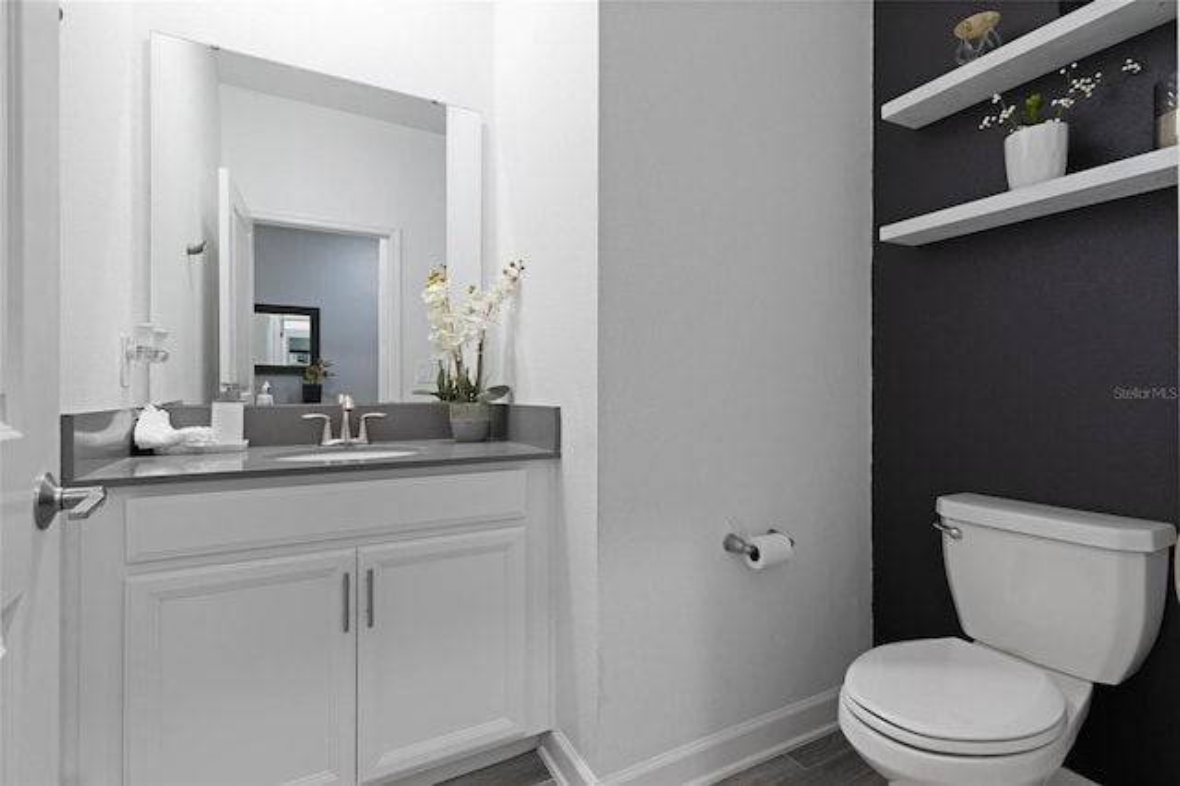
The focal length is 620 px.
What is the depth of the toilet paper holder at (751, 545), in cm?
167.7
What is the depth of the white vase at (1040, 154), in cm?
142.9
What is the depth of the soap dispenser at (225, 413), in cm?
171.5
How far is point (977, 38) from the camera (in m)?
1.602
